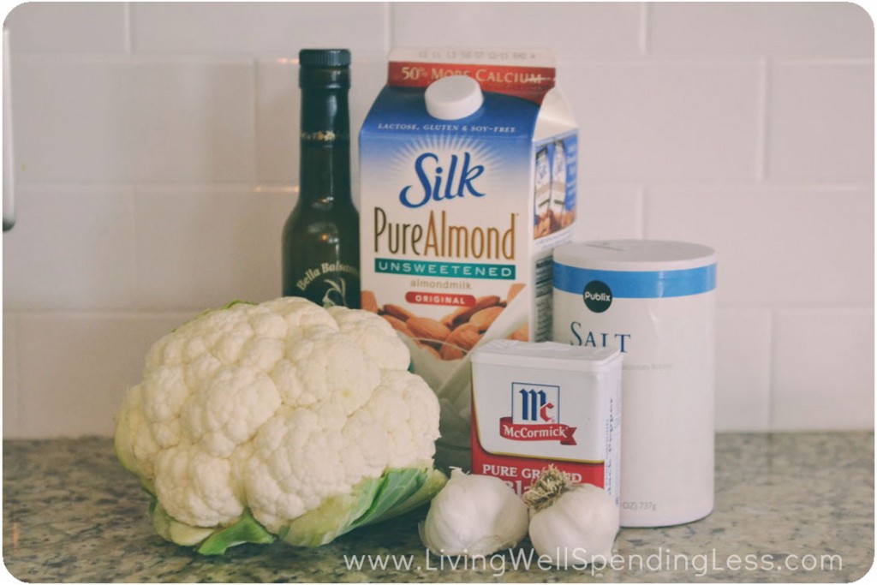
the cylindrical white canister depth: 87.9 cm
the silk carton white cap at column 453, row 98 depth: 90.9 cm
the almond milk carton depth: 90.6 cm
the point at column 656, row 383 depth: 88.2 cm
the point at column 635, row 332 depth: 87.3 cm
